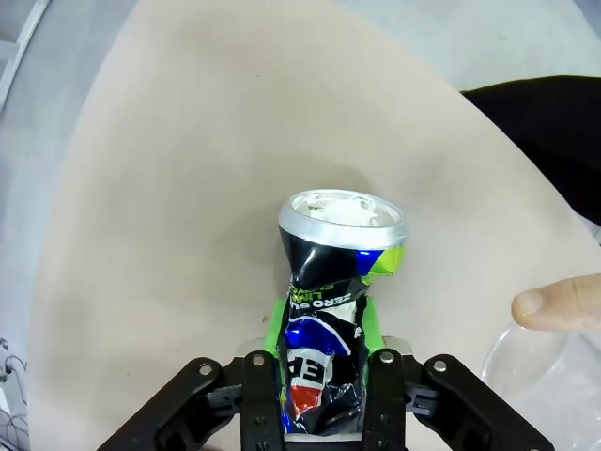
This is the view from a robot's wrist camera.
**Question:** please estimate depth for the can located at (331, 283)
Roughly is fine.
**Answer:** 123 millimetres

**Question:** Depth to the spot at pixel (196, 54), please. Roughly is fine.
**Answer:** 128 millimetres

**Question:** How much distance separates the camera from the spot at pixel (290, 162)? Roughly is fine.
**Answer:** 146 millimetres

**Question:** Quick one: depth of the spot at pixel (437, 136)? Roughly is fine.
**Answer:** 146 millimetres

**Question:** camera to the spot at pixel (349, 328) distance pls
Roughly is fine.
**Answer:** 128 millimetres

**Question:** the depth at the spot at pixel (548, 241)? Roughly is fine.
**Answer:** 168 millimetres

